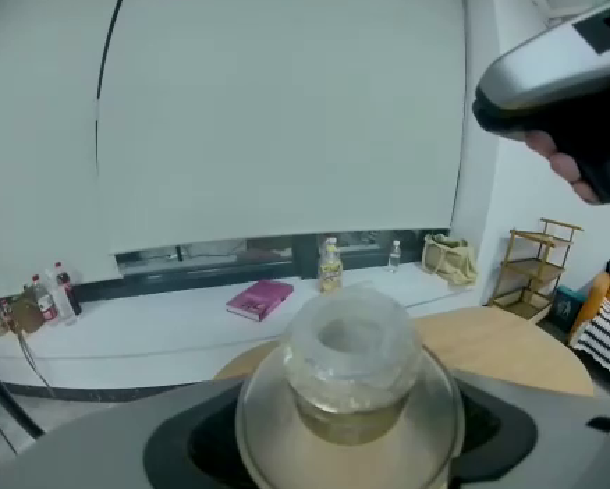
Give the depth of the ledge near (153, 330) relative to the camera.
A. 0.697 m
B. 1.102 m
A
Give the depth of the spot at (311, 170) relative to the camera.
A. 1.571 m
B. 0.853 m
B
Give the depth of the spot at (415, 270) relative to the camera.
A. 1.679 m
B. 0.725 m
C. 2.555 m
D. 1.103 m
D
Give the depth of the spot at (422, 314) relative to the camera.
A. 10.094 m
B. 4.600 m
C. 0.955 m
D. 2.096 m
C
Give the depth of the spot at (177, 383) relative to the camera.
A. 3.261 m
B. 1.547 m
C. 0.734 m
C
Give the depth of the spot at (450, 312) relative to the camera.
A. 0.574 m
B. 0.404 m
A
